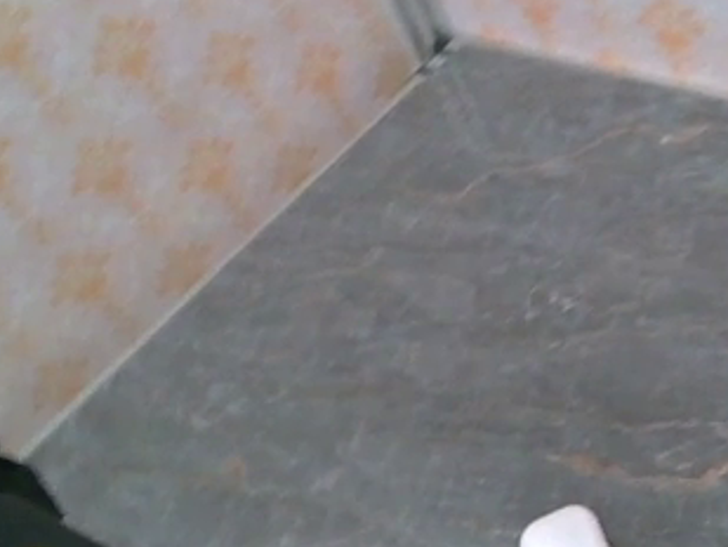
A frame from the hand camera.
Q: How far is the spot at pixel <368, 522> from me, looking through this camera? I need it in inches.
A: 21.5
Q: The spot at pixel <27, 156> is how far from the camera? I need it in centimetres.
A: 75.2
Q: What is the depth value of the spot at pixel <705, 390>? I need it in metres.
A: 0.506
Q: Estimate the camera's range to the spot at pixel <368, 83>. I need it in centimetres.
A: 93.0
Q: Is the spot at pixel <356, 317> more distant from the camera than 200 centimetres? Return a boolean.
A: False
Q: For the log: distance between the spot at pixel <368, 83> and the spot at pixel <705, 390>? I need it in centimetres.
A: 52.8
